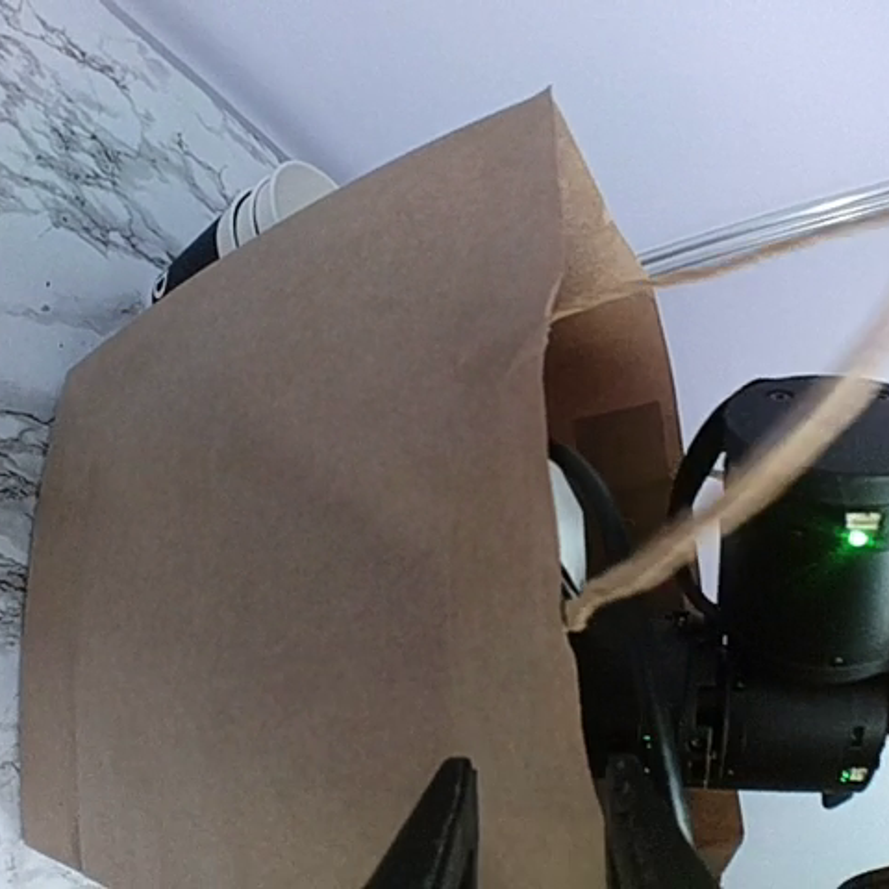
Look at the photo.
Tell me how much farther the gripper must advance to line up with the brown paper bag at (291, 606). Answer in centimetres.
Something like 5.9 centimetres.

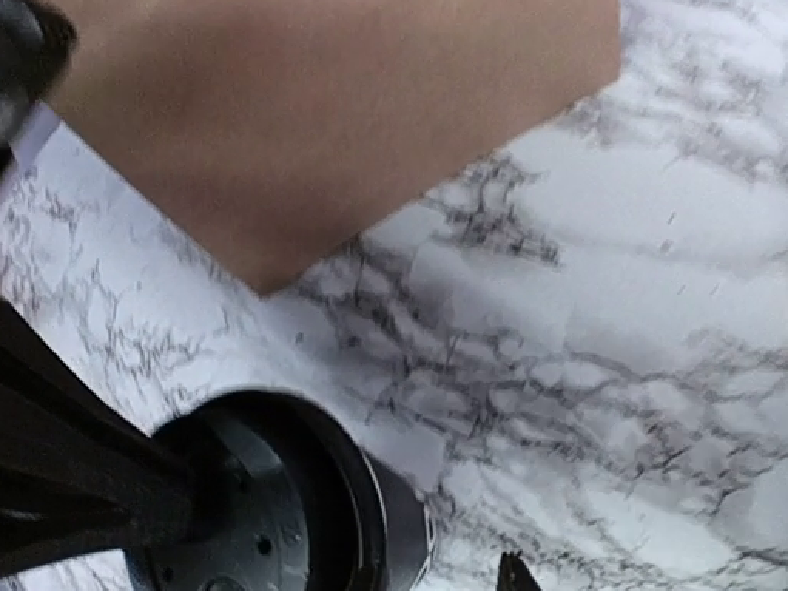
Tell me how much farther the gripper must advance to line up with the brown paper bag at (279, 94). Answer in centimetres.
Something like 16.9 centimetres.

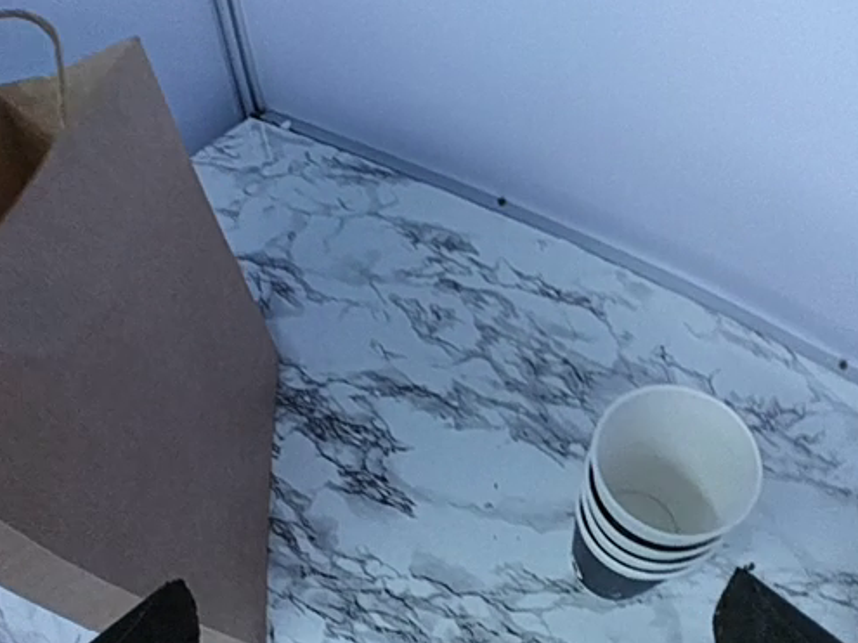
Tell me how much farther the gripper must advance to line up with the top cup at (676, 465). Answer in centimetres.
Something like 18.7 centimetres.

